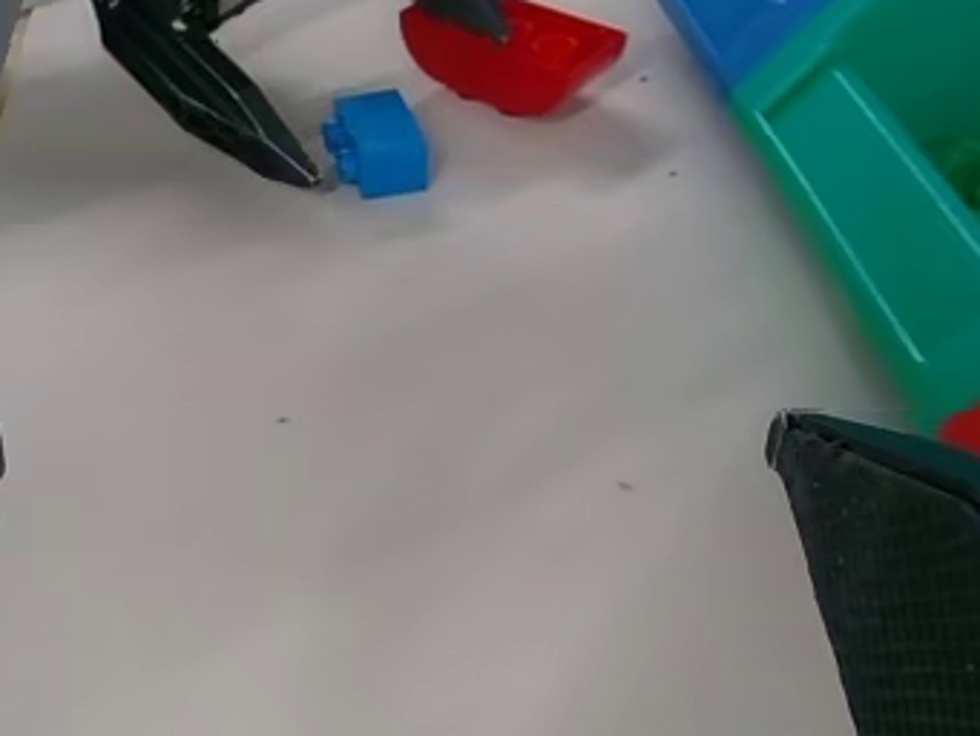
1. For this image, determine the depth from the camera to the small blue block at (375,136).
306 millimeters
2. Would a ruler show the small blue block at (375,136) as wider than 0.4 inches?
yes
